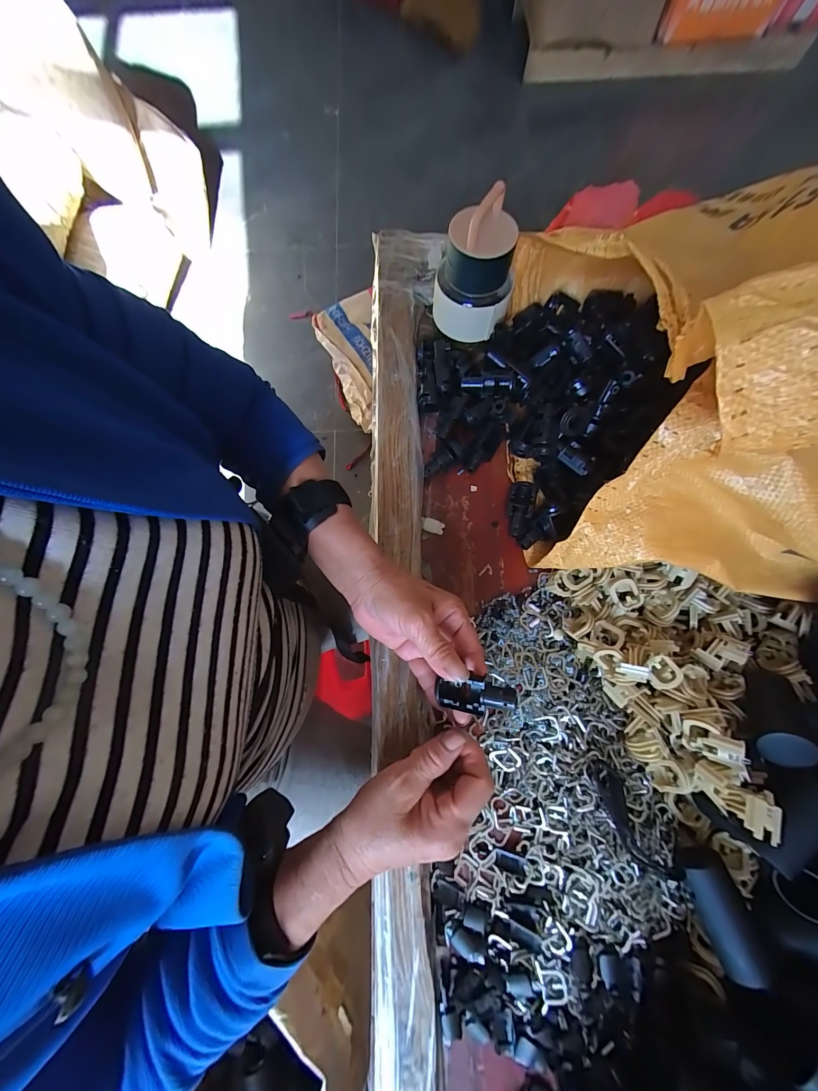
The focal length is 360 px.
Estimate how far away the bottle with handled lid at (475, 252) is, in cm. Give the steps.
Opposite edges: (497, 181), (477, 343)
True size: about 15.6 cm
Apparent size = sqrt((497 - 477)^2 + (343 - 181)^2) = 163 px
Distance from the camera = focal length * true size / apparent size = 360 * 15.6 / 163 = 34.5 cm
